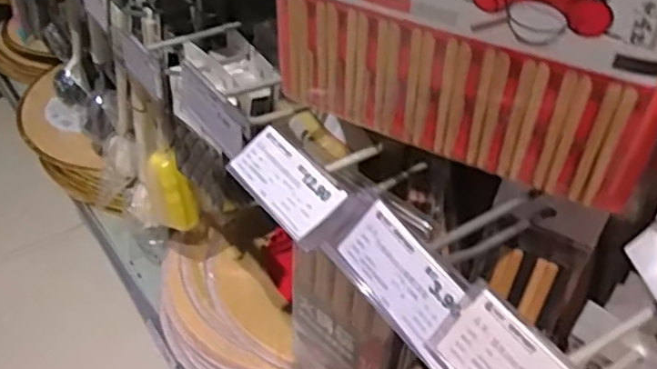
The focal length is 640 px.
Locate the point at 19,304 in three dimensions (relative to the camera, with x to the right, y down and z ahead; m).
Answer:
(-0.670, 0.260, 1.348)

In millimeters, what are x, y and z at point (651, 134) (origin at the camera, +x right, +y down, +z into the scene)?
(161, -25, 334)

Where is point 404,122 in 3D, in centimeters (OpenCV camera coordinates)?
(4.6, -3.8, 39.9)

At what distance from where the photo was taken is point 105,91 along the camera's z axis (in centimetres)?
93.1

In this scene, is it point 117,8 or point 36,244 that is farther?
point 36,244

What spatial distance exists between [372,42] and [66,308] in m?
1.279

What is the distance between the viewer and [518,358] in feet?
0.971

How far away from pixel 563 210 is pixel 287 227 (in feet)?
0.609

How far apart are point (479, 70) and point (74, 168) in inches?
35.59

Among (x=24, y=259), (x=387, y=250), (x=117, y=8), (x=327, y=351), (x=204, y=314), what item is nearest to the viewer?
(x=387, y=250)

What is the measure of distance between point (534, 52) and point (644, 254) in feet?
0.375

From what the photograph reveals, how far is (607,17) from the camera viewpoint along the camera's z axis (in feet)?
0.968

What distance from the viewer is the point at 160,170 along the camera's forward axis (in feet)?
2.732

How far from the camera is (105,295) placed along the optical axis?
1475mm

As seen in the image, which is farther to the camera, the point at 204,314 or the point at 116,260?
the point at 116,260

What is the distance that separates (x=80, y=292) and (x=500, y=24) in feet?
4.379

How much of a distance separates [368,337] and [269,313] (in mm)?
354

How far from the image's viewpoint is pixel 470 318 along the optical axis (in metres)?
0.313

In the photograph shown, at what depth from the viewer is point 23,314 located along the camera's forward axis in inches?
52.98

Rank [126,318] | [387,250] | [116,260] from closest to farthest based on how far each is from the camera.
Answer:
[387,250] → [116,260] → [126,318]

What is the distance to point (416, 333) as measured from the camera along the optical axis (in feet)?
1.109

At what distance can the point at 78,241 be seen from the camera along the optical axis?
4.520ft

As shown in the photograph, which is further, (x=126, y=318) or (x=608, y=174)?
(x=126, y=318)
